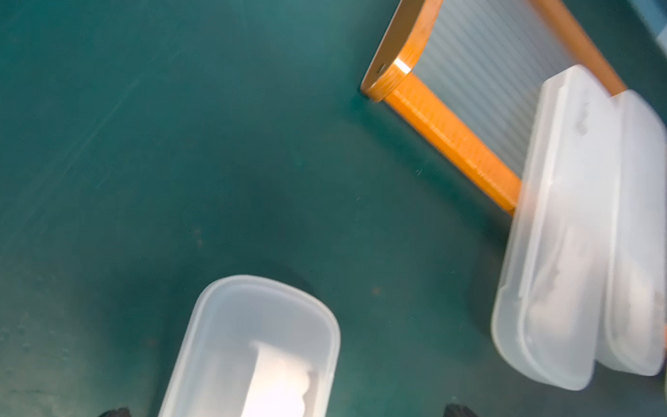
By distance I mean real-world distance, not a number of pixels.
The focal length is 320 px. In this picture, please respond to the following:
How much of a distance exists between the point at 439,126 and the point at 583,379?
0.164 meters

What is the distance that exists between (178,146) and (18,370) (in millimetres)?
105

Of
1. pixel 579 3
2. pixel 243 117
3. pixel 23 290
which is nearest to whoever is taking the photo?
pixel 23 290

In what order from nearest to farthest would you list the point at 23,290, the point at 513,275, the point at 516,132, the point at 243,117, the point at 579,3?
the point at 23,290 < the point at 243,117 < the point at 513,275 < the point at 516,132 < the point at 579,3

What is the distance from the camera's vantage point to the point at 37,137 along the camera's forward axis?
117 mm

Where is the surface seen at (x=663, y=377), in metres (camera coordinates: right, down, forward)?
(0.311, 0.151, 0.345)

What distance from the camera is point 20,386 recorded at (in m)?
0.102

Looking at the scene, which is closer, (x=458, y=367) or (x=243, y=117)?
(x=243, y=117)

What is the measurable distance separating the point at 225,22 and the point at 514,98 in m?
0.212

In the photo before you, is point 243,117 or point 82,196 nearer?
point 82,196

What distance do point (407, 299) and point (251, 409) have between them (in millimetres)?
109

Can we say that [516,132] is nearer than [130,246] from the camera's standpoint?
No

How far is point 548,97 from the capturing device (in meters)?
0.258

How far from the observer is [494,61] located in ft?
0.844

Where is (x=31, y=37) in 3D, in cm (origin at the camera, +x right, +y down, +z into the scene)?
(-12.6, -6.7, 12.2)

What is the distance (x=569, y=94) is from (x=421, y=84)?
0.119 meters

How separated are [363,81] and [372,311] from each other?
129 mm

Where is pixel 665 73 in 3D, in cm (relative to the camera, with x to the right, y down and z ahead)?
(36.7, -14.0, 43.1)

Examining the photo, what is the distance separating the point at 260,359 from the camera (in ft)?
0.452

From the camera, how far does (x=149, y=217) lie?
0.441 feet

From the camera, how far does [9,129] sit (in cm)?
11.3

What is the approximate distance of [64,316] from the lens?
11.3cm

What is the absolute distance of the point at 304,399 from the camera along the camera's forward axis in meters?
0.144
